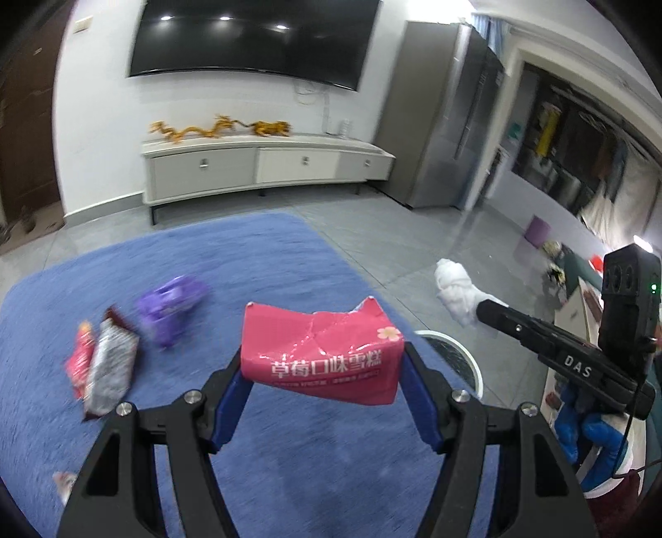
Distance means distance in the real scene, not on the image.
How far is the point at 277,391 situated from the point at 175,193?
4.236ft

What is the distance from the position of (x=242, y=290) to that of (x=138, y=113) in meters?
1.431

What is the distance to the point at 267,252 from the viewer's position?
357 mm

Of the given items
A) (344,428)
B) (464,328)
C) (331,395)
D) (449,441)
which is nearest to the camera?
(449,441)

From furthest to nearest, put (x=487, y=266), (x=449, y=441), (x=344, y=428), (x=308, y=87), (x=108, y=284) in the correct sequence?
1. (x=487, y=266)
2. (x=308, y=87)
3. (x=108, y=284)
4. (x=344, y=428)
5. (x=449, y=441)

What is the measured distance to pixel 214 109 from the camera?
114.3 cm

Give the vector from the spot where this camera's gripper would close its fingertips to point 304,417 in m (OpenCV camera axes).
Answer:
(-0.019, 0.086, 0.066)

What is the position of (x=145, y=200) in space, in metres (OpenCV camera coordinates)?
(-0.954, -0.408, 1.032)

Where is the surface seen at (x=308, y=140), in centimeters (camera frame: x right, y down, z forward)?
(-11.9, -89.5, 146.8)

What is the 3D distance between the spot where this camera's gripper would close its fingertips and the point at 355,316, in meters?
0.025

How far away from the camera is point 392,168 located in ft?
6.509

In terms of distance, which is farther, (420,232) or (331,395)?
(420,232)

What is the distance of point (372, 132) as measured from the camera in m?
1.977

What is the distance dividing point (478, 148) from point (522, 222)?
1753 millimetres

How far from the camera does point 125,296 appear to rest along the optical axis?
23.7 centimetres

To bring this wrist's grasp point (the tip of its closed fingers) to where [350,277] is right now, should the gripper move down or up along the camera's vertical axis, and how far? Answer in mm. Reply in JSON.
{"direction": "up", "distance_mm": 37}

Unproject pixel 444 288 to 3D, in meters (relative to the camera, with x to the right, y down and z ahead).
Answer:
(0.087, 0.007, 0.176)

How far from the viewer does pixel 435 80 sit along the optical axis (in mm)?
1366

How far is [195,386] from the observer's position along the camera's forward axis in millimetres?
191

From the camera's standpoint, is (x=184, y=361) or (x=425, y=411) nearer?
(x=425, y=411)

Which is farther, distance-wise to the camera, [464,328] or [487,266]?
[487,266]

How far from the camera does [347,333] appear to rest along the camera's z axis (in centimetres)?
10.8

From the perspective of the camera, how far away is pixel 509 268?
1.709 m

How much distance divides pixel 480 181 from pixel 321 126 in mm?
1908

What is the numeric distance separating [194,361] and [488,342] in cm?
121.1

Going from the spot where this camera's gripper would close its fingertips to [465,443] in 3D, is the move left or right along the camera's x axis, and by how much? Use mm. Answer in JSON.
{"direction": "right", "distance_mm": 39}

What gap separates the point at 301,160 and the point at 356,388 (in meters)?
1.581
